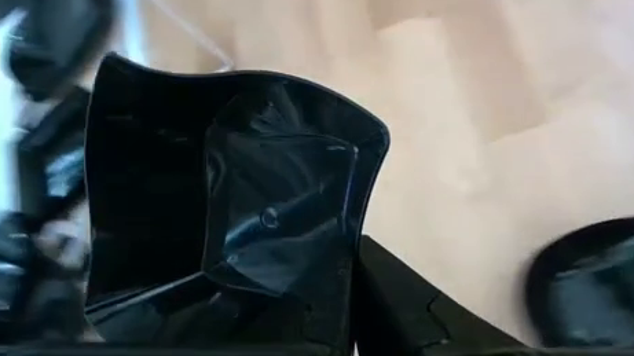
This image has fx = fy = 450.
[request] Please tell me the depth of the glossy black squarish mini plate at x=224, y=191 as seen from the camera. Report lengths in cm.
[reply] 14.1
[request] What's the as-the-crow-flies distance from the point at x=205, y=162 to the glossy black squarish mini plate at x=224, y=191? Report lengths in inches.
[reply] 0.4
